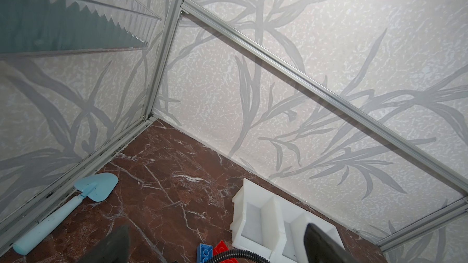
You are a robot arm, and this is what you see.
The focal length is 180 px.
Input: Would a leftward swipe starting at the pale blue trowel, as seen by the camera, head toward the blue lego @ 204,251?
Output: no
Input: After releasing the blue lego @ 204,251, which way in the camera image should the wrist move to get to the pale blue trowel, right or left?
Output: left
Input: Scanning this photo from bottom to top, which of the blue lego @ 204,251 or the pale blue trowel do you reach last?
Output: the pale blue trowel
